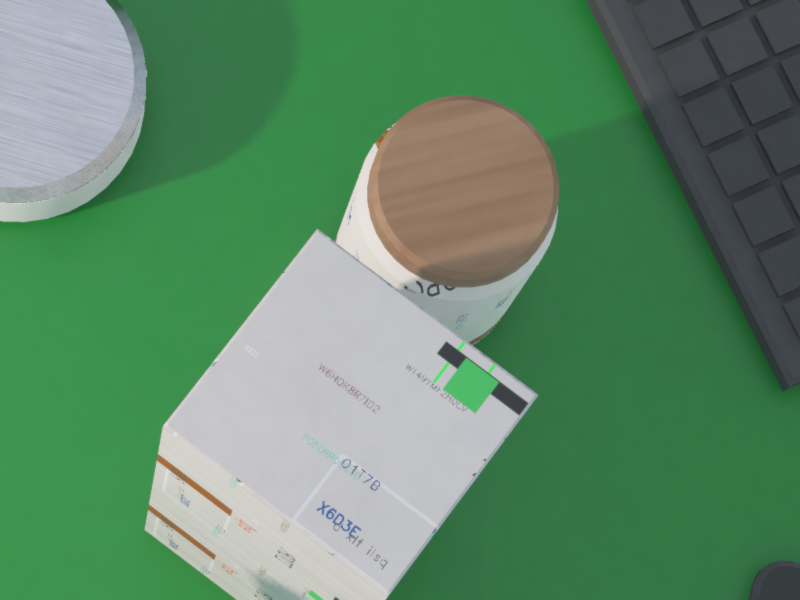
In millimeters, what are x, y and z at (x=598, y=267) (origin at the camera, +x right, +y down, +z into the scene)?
(68, -11, 1017)

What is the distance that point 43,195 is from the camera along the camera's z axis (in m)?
0.969

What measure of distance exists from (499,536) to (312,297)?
0.714 ft

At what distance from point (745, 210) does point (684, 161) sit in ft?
0.087

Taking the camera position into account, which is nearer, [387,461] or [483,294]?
[387,461]

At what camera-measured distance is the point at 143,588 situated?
3.207ft

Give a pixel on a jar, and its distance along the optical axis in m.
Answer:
(455, 209), 0.896 m

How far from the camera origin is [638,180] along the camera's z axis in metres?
1.025

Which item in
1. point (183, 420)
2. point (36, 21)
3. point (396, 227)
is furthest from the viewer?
point (36, 21)

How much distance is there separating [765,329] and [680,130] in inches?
2.90

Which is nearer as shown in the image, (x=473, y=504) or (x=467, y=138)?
(x=467, y=138)

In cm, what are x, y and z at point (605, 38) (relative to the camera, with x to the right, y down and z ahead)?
(7.1, -9.0, 103.2)

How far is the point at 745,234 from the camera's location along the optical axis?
1.010 m

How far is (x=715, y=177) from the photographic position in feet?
3.326

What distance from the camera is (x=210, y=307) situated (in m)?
1.000

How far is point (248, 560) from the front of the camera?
2.920 ft

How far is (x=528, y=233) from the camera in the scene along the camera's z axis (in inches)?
35.29

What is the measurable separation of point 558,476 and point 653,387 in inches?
1.78
